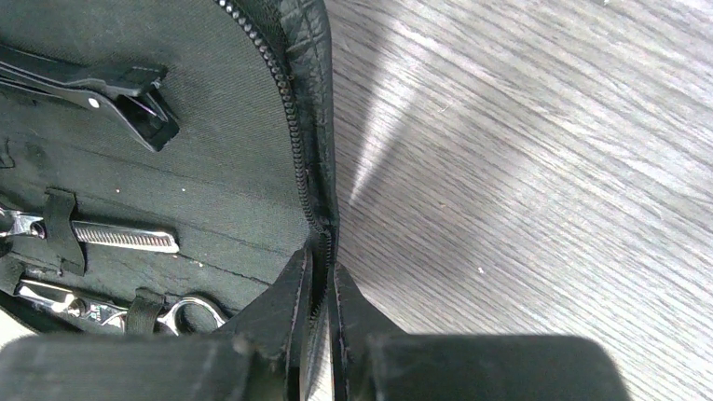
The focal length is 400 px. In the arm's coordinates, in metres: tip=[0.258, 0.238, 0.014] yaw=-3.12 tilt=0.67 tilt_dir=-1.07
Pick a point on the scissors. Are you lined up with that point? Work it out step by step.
Scissors: pixel (68, 302)
Where the gripper would land, going straight down: (323, 269)
Offset right in the image ≈ -0.133 m
Offset up in the image ≈ -0.035 m
Image right, in the arm's axes = (cos(yaw), sin(yaw)) = (cos(-3.12), sin(-3.12)) = (-1.000, -0.022)
Image up, in the arm's axes = (-sin(yaw), cos(yaw)) = (0.022, -1.000)
Move = offset right × image right + offset up × image up = -0.133 × (-1.000, -0.022) + (-0.035) × (0.022, -1.000) = (0.132, 0.038) m
Goal = tip + move = (0.258, 0.238) + (0.132, 0.038) = (0.390, 0.276) m
Length of the move = √(0.132² + 0.038²) = 0.137 m
Lined up (within 0.02 m)? 0.137 ≥ 0.02, so no
